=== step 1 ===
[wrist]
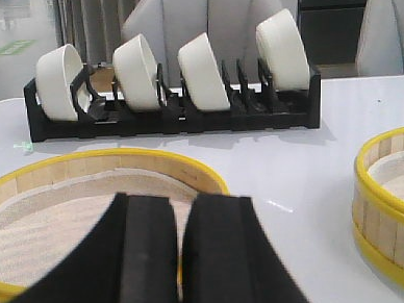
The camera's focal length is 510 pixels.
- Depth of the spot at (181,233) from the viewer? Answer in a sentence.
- Relative to the camera, the spot at (181,233) sits at a depth of 41.9 centimeters.
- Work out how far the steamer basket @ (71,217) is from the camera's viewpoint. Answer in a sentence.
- The range from the camera to the steamer basket @ (71,217) is 47.0 centimeters.
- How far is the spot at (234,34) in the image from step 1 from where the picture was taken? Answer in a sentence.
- Measured from the camera, the spot at (234,34) in the image from step 1 is 151.4 centimeters away.
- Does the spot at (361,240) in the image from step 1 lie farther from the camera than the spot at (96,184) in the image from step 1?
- no
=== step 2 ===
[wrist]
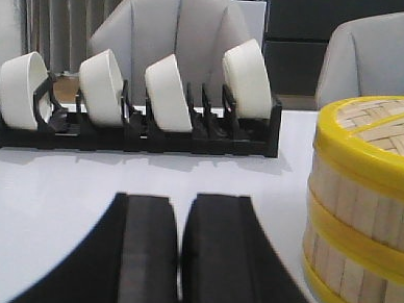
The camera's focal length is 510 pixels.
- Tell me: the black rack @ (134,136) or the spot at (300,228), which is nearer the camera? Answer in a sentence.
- Checking the black rack @ (134,136) against the spot at (300,228), the one with less depth is the spot at (300,228).
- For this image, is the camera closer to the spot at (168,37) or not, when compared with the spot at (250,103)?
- no
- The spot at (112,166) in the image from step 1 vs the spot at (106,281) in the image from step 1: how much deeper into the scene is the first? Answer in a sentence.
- The extra depth of the spot at (112,166) in the image from step 1 over the spot at (106,281) in the image from step 1 is 43.0 centimeters.
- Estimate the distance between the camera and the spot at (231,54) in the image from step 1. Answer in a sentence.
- The distance from the camera to the spot at (231,54) in the image from step 1 is 152.6 centimeters.
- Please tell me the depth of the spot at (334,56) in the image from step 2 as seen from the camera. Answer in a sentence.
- The camera depth at the spot at (334,56) in the image from step 2 is 108.2 centimeters.
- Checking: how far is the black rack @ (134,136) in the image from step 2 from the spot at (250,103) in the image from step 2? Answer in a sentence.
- The distance of the black rack @ (134,136) in the image from step 2 from the spot at (250,103) in the image from step 2 is about 16.6 centimeters.
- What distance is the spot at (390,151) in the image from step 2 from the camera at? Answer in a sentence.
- The camera depth at the spot at (390,151) in the image from step 2 is 37.5 centimeters.
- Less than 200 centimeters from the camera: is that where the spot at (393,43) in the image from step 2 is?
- yes
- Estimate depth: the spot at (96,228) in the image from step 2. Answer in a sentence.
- Relative to the camera, the spot at (96,228) in the image from step 2 sits at a depth of 10.0 centimeters.
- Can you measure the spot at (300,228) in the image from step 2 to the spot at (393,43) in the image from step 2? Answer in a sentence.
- The segment joining the spot at (300,228) in the image from step 2 and the spot at (393,43) in the image from step 2 has a length of 73.6 centimeters.
